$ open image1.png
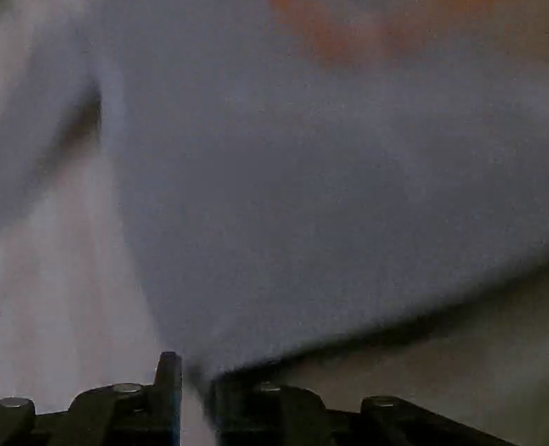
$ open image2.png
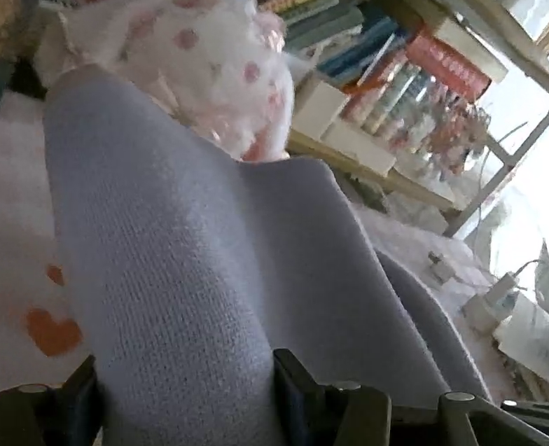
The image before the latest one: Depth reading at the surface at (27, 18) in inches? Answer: About 17.3 inches
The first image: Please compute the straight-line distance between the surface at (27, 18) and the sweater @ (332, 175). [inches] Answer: About 15.3 inches
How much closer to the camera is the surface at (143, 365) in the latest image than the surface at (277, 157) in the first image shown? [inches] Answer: 4.4 inches
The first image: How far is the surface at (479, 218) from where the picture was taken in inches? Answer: About 7.2 inches
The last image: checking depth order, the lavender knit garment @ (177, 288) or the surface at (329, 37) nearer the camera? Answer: The lavender knit garment @ (177, 288)
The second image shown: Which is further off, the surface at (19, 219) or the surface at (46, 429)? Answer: The surface at (19, 219)
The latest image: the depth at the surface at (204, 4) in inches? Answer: About 15.5 inches
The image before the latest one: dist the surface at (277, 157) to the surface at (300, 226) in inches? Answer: About 1.4 inches
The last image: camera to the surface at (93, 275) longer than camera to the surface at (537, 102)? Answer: No
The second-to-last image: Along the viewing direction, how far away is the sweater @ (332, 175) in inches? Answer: About 8.3 inches
